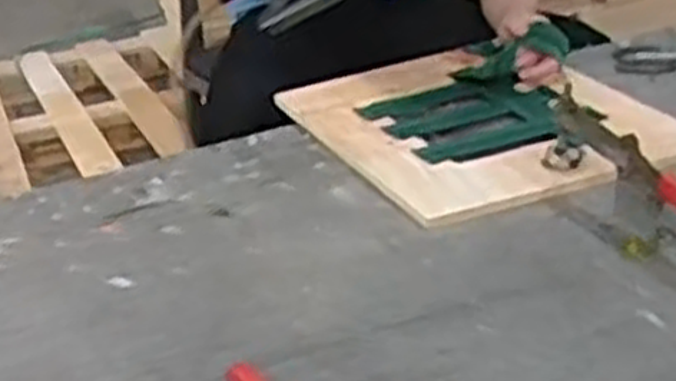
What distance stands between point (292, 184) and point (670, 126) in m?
0.473

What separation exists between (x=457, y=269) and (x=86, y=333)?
381mm

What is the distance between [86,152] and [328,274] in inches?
54.82

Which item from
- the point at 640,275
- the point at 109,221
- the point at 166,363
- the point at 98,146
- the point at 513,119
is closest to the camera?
the point at 166,363

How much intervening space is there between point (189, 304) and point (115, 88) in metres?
1.744

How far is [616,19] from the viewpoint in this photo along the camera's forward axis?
2634 mm

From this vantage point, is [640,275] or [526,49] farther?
[526,49]

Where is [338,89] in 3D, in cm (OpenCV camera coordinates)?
(0.0, -14.2, 149.5)

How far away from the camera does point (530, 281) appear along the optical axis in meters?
1.079

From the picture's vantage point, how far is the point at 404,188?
1.235m

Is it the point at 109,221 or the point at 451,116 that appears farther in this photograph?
the point at 451,116

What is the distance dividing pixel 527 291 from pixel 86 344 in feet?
1.439

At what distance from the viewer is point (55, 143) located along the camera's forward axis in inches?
96.03

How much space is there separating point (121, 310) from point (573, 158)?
557 mm

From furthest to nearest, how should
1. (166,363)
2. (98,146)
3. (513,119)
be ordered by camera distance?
(98,146)
(513,119)
(166,363)

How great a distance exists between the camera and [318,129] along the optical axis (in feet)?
4.560

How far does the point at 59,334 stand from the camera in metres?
1.009

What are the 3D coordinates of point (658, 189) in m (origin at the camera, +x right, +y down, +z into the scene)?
(0.322, 0.000, 1.098)

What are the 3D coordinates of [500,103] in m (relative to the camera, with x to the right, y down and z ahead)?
(0.219, -0.117, 1.458)

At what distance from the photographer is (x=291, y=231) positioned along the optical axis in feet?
3.824

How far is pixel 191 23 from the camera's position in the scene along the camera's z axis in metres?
2.010

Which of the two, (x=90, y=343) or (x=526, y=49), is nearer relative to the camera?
(x=90, y=343)

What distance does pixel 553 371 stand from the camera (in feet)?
3.119
